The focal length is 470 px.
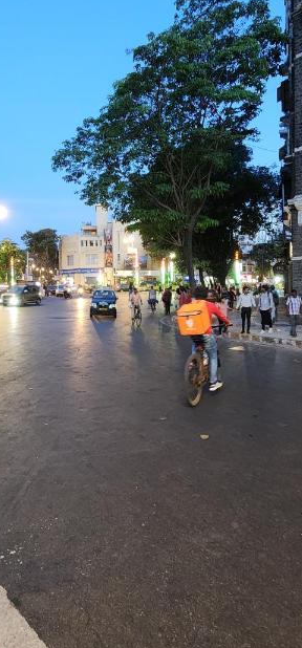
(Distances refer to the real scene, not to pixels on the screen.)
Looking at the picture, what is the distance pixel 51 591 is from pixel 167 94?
863 inches

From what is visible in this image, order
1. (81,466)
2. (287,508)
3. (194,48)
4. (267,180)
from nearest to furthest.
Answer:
(287,508) < (81,466) < (194,48) < (267,180)

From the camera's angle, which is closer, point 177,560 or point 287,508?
point 177,560

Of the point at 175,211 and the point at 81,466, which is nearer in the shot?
the point at 81,466

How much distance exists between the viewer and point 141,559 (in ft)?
9.66

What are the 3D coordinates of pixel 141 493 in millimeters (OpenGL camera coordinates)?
(-85, -1354, -3855)

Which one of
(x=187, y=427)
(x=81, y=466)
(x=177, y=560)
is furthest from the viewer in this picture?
(x=187, y=427)

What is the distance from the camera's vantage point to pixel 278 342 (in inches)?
599

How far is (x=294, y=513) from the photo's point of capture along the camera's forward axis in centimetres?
361

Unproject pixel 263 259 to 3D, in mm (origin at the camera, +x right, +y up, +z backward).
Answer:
(14570, 8468, -60876)

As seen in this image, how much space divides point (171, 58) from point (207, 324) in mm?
17704

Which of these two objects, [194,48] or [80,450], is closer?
[80,450]

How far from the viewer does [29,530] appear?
3273mm

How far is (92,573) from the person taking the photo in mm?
2801

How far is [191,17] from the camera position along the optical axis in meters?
22.1

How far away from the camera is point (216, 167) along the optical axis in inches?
885

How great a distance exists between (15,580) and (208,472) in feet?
6.68

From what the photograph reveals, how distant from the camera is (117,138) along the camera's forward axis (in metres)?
21.5

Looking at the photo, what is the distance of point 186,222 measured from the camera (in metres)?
23.4

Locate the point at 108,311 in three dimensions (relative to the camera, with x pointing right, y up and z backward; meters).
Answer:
(-2.39, 0.71, -25.95)

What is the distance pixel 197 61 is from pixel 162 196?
21.6 feet

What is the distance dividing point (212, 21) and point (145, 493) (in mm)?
23265

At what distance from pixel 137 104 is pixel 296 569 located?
2178 centimetres
